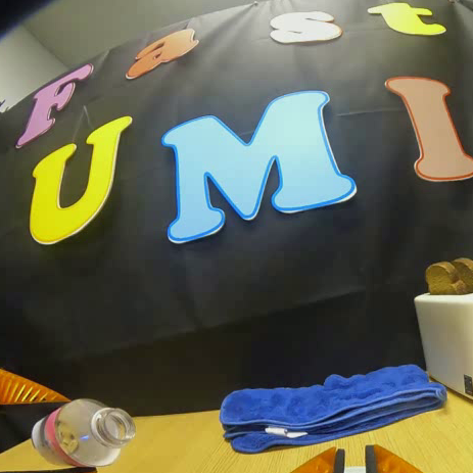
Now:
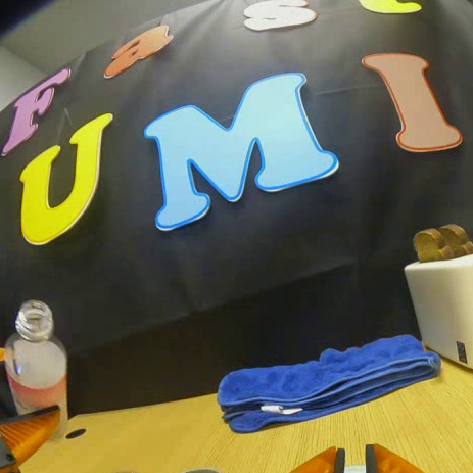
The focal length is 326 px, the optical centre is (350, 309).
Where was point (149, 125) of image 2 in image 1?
[168, 132]
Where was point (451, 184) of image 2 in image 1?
[464, 215]
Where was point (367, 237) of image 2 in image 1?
[379, 264]
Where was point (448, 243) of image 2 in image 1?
[461, 278]
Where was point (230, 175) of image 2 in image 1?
[247, 192]
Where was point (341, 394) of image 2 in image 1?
[347, 421]
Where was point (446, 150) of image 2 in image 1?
[462, 181]
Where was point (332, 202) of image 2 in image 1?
[346, 227]
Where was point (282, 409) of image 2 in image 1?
[287, 432]
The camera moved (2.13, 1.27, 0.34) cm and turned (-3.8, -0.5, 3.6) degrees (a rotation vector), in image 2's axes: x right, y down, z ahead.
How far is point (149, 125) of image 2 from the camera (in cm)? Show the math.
Same point in image 1: (168, 132)
Lens distortion: too large to triangulate
Estimated depth ≈ 52.4 cm
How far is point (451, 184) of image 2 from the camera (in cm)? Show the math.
Same point in image 1: (464, 215)
Lens distortion: too large to triangulate
Estimated depth ≈ 61.2 cm
